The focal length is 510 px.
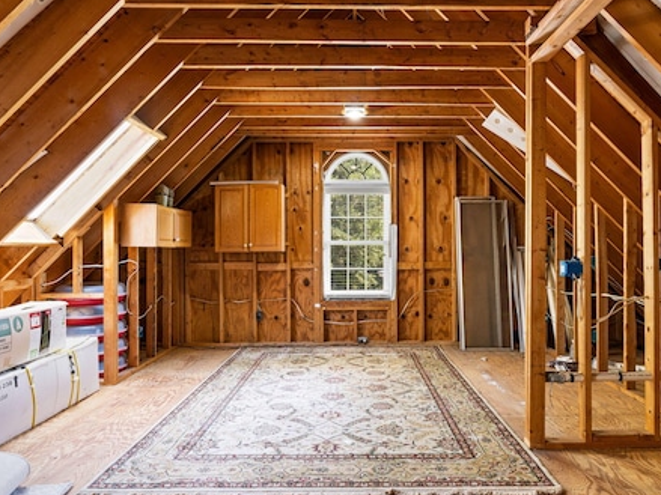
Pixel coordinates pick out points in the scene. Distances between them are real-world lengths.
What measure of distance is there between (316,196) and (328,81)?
2.14 meters

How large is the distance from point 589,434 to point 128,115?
11.4 ft

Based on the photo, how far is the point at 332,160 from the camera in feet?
20.9

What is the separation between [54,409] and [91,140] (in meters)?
1.87

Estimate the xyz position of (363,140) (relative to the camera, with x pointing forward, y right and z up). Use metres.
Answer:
(6.21, 0.41, 1.29)

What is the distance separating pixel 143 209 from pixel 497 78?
333 centimetres

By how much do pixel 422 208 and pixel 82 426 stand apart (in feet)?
13.9

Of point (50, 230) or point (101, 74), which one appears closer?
point (101, 74)

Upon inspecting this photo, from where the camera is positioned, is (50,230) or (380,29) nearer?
(380,29)

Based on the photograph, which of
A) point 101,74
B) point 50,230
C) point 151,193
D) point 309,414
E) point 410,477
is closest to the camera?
point 410,477

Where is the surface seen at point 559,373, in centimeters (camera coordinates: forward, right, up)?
(288, 131, -73)

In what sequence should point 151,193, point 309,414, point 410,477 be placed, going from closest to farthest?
point 410,477 < point 309,414 < point 151,193

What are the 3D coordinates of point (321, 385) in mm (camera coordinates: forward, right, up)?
(4311, -70, -1162)

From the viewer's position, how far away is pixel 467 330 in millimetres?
5894

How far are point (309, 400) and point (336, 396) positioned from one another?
9.1 inches

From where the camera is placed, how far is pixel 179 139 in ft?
16.1

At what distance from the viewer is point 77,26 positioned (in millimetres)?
2573

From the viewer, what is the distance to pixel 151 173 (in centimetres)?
498

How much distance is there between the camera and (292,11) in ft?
13.0

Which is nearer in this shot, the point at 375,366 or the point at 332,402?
the point at 332,402

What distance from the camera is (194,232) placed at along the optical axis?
6.42m

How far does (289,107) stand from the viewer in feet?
16.7

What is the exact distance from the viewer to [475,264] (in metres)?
5.98
